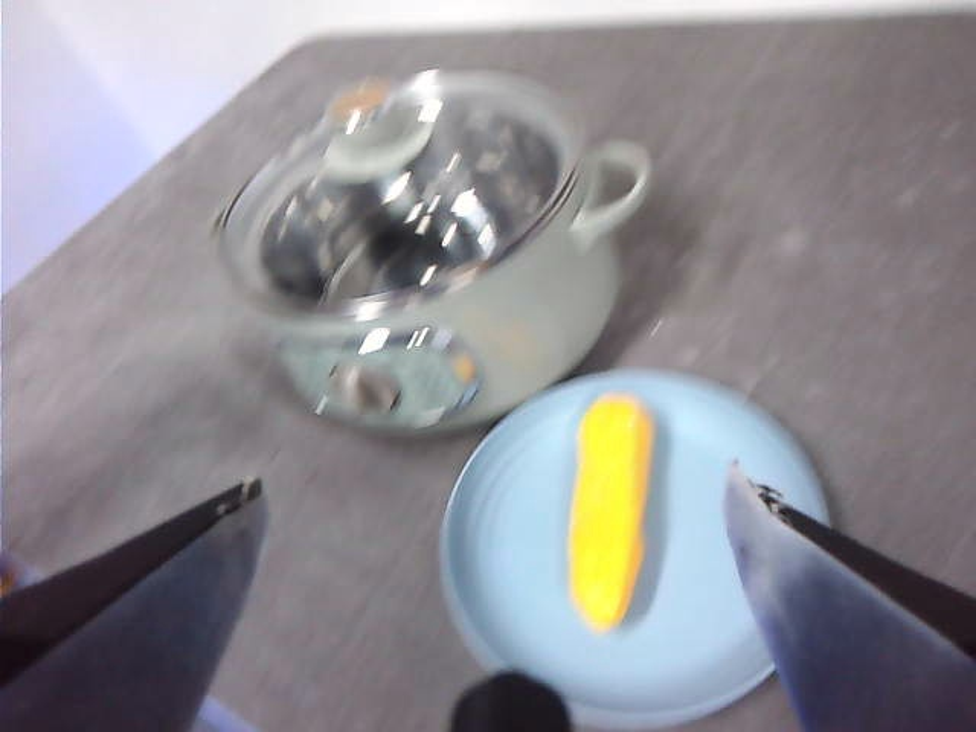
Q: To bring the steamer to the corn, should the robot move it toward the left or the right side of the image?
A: right
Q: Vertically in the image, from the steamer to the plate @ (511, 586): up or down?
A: down
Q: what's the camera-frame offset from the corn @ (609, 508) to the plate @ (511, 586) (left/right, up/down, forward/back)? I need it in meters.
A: left 0.050 m; down 0.047 m; forward 0.021 m
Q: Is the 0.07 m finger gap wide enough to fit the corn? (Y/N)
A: Y
